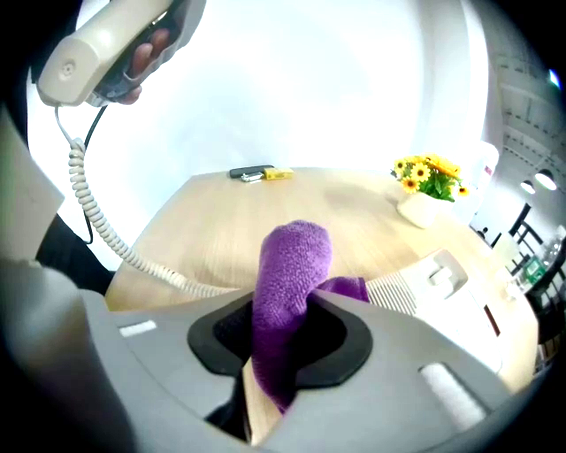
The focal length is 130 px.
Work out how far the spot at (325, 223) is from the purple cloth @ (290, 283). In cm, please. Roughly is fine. about 19 centimeters
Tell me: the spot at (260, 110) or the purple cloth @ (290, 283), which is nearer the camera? the purple cloth @ (290, 283)
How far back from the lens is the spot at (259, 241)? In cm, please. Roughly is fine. about 21 centimeters
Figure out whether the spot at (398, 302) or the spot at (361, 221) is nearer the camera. the spot at (398, 302)
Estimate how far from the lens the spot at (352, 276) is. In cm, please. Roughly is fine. about 16 centimeters
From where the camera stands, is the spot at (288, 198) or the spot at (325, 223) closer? the spot at (325, 223)
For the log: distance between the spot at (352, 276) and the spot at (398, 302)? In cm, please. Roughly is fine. about 7 centimeters
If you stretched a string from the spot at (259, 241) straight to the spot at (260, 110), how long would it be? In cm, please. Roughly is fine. about 48 centimeters
